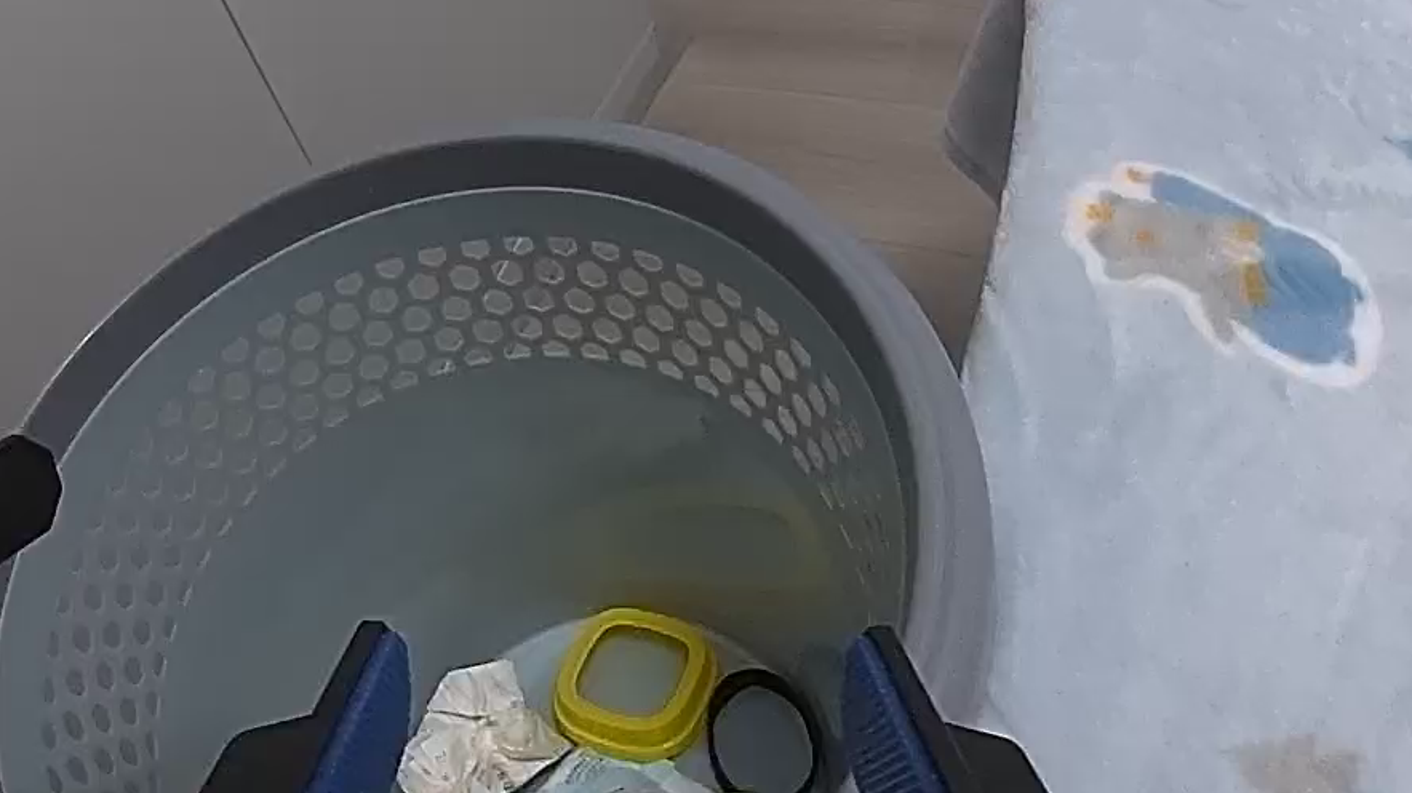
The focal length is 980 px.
1. Image question: is the yellow lid up or down from the grey perforated basket seen at 486,390?
A) up
B) down
B) down
2. Which horizontal direction must the grey perforated basket seen at 486,390 itself travel to be centred in the picture?
A) left
B) right
B) right
3. Is the yellow lid narrow enough to go between the gripper's fingers at their full opening of 5 cm?
A) Yes
B) No
B) No
